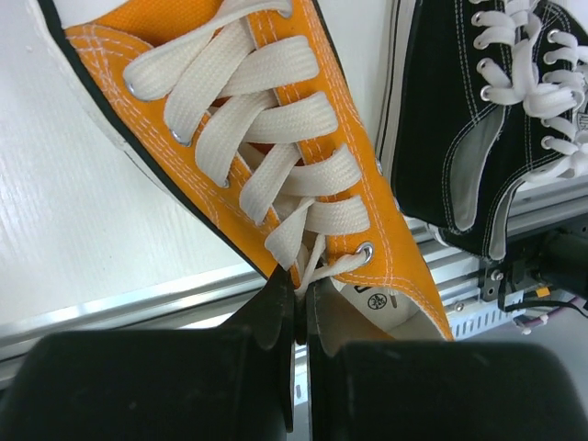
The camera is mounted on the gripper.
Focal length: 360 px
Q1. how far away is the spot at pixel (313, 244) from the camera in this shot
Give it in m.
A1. Roughly 0.120 m.

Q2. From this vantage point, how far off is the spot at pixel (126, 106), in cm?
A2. 10.7 cm from the camera.

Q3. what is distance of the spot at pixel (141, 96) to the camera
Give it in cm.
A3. It's 10.3 cm away.

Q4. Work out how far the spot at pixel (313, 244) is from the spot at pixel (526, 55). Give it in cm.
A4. Somewhere around 19.4 cm.

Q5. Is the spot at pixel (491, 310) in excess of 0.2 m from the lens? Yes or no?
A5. Yes.

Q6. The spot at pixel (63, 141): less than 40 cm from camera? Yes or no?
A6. Yes.

